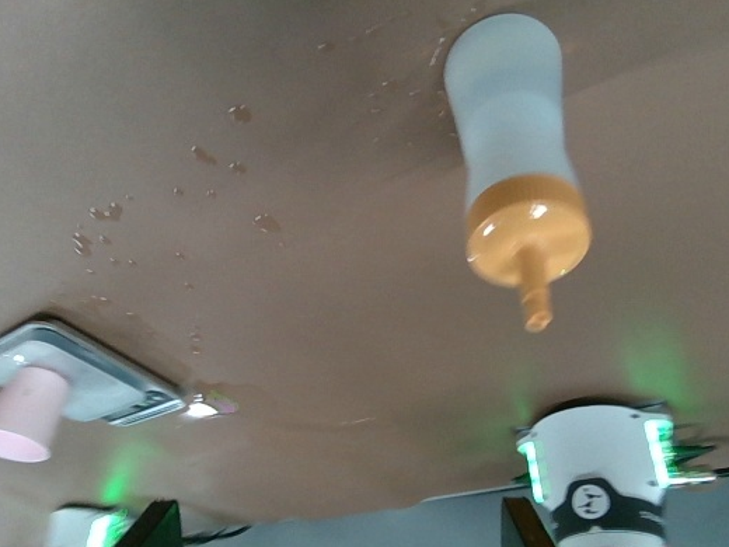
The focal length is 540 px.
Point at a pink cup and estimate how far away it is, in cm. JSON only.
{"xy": [21, 414], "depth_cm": 55.2}
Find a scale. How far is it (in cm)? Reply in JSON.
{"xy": [82, 373], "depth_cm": 61.5}
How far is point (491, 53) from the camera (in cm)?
30.2
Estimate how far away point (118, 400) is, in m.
0.665
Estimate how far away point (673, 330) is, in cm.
53.4
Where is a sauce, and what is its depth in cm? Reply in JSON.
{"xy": [515, 164], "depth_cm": 24.8}
